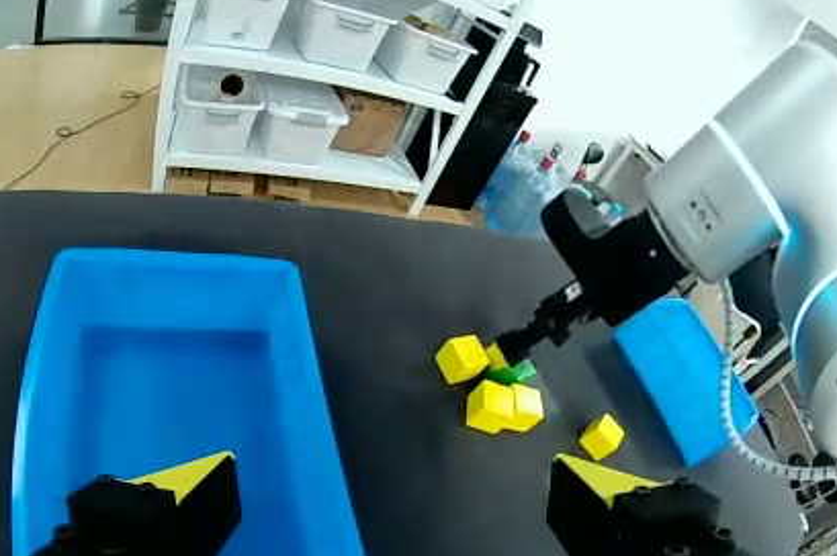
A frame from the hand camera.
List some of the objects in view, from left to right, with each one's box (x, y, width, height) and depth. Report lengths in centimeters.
- cardboard box: [164, 168, 47, 28], 142.8 cm
- white plastic storage box: [172, 67, 92, 88], 127.0 cm
- cardboard box: [209, 172, 47, 24], 150.2 cm
- white plastic storage box: [260, 78, 90, 86], 139.4 cm
- cardboard box: [266, 176, 47, 26], 161.7 cm
- cardboard box: [329, 88, 78, 69], 164.4 cm
- white plastic storage box: [377, 20, 100, 74], 132.1 cm
- yellow cube: [436, 335, 51, 49], 36.4 cm
- yellow cube: [467, 380, 49, 53], 33.8 cm
- plastic bottle: [477, 129, 55, 82], 191.1 cm
- yellow cube: [510, 384, 34, 49], 35.2 cm
- yellow cube: [579, 413, 45, 47], 36.8 cm
- blue plastic bin: [614, 298, 143, 168], 44.9 cm

